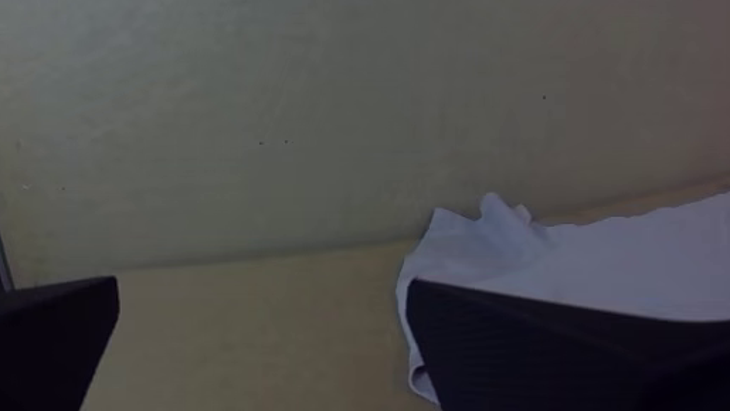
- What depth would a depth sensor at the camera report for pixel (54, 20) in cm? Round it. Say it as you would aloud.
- forty-seven centimetres
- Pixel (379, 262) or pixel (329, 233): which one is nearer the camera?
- pixel (379, 262)
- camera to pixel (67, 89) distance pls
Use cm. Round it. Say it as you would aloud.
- fifty centimetres
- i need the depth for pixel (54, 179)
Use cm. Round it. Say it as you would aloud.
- fifty-two centimetres
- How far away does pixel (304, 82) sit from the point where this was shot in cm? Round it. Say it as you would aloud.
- fifty-four centimetres
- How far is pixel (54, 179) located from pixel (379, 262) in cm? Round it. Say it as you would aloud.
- forty-one centimetres
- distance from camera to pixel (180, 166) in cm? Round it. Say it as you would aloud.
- fifty-five centimetres
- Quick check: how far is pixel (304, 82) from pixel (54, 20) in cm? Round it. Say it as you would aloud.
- thirty-two centimetres
